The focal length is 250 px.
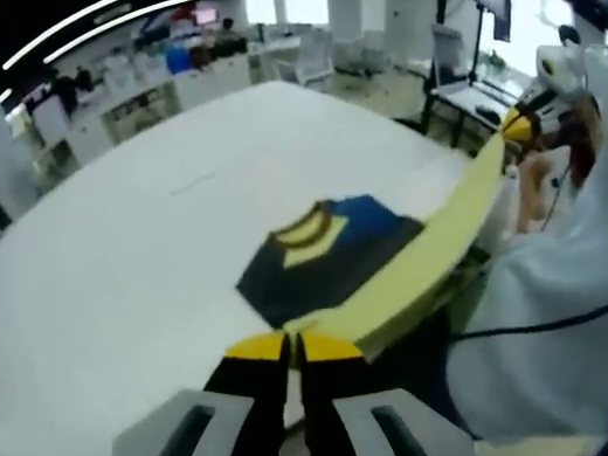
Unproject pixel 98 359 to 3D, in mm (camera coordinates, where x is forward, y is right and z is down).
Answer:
(288, -371, 244)

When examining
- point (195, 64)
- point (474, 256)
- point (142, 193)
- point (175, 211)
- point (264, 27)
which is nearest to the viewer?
point (474, 256)

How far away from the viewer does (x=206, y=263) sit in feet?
1.418

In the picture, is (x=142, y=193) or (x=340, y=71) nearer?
(x=142, y=193)

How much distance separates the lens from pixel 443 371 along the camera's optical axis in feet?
0.876

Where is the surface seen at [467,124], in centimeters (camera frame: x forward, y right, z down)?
(226.7, 193.0, -119.9)

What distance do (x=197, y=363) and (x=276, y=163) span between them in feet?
1.637

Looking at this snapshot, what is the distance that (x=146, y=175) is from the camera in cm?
64.5

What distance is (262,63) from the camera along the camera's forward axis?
3017 millimetres

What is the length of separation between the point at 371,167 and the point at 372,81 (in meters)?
3.697

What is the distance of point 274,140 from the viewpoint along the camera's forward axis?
70.8 cm

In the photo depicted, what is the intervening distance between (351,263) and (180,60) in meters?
2.512

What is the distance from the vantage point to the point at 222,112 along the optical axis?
90.5 cm

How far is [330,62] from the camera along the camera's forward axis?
7.227ft

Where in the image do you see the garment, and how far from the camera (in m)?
[346,260], 0.424 m

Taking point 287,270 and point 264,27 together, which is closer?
point 287,270

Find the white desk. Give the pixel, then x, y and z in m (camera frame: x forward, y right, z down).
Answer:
(117, 269), at (0.422, -0.402, 0.091)

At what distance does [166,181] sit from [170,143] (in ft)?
0.860

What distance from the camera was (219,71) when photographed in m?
1.980
